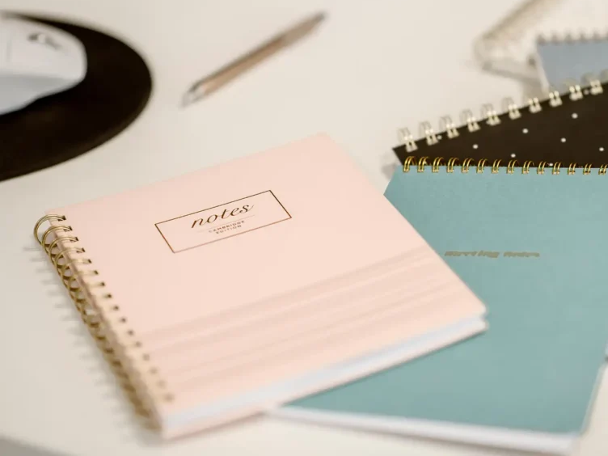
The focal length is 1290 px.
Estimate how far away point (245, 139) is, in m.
0.76
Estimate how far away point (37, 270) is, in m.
0.67
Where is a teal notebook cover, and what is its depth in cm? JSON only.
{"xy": [522, 290], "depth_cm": 62.0}
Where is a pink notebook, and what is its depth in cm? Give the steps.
Pixel: (253, 284)
Edges: (65, 284), (462, 284)
Apparent span = 462 - 65 = 397 px
Actual span ≈ 19.2 cm
Distance from the camera = focal length · actual span / apparent span = 1290 · 19.2 / 397 = 62.4 cm
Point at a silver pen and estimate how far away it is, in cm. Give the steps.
Pixel: (251, 58)
Edges: (182, 102), (324, 15)
Apparent span = √((324 - 182)² + (102 - 15)²) = 167 px
Actual span ≈ 10.7 cm
Distance from the camera = focal length · actual span / apparent span = 1290 · 10.7 / 167 = 82.7 cm
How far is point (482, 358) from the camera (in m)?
0.59
